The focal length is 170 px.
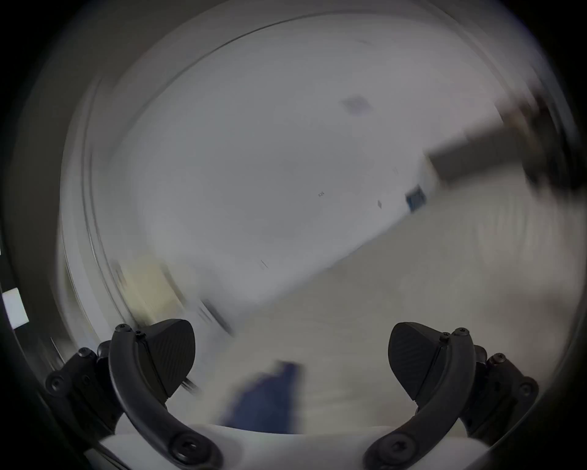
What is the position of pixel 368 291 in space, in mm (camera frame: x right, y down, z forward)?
(267, 198, 570)

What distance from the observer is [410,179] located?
1091mm

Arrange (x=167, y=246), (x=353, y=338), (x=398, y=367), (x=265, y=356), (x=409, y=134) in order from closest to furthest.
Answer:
(x=398, y=367)
(x=353, y=338)
(x=265, y=356)
(x=409, y=134)
(x=167, y=246)

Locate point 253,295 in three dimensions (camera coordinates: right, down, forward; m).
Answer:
(-0.328, 0.480, 1.334)

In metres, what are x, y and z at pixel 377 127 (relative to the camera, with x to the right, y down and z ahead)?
(0.643, -0.833, 1.069)

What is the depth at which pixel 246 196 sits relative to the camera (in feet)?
4.07

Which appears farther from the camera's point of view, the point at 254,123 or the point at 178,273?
the point at 178,273

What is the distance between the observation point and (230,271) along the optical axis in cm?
133.2

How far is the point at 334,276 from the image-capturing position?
90.1 centimetres

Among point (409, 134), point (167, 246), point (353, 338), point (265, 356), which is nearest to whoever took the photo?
point (353, 338)

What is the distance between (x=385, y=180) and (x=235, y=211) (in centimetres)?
114.5

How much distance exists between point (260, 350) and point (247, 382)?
0.599 feet

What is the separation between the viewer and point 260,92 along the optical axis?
3.641ft

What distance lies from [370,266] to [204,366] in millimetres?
1113

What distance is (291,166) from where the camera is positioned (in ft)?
3.87

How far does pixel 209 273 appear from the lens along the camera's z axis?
1.36 meters

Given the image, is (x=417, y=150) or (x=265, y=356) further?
(x=417, y=150)

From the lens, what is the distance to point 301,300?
88.3cm

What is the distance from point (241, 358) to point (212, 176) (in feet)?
4.15

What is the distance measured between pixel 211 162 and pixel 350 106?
1.19 m

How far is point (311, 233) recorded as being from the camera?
1.22 meters

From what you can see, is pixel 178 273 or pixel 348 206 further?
pixel 178 273

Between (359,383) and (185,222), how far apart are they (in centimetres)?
157.0
